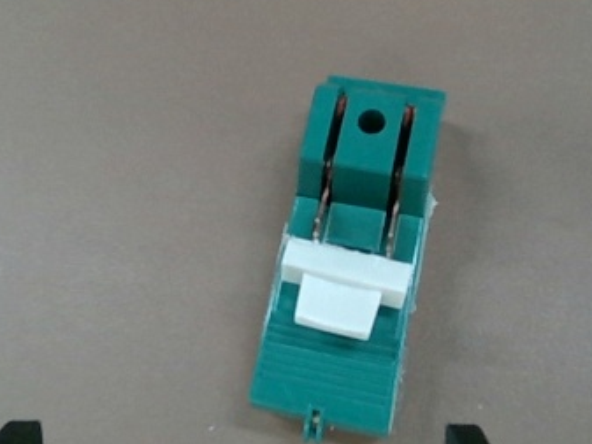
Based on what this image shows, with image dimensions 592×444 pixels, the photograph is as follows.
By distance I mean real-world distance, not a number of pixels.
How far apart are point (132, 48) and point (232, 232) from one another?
0.10m

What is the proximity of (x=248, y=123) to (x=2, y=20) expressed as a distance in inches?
5.03

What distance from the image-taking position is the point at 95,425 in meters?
0.23

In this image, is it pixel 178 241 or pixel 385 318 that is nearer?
pixel 385 318

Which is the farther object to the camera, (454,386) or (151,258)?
(151,258)

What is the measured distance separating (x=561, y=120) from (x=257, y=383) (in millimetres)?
152

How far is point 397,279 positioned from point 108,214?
12.3 cm

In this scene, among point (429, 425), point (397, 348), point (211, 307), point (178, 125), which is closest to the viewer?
point (397, 348)

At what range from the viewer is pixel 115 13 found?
0.30 metres

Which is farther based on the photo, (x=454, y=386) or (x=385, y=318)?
(x=454, y=386)

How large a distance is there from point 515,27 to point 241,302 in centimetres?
15.6

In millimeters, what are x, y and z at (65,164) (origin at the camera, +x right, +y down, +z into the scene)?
(-93, -23, 272)

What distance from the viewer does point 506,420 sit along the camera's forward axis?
22.3cm

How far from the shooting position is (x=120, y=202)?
0.865 ft

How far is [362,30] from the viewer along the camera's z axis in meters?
0.28

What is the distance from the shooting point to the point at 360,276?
0.645 ft

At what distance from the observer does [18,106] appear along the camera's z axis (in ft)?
0.93

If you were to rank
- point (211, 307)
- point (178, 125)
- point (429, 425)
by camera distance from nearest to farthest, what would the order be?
point (429, 425)
point (211, 307)
point (178, 125)

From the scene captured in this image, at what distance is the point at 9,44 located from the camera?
29.6 centimetres

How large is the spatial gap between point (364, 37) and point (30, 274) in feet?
0.53

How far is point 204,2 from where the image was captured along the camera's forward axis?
294mm

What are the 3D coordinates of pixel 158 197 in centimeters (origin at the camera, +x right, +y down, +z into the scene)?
(-5.3, -1.0, 26.3)

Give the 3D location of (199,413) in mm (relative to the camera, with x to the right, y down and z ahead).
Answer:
(-33, 65, 233)
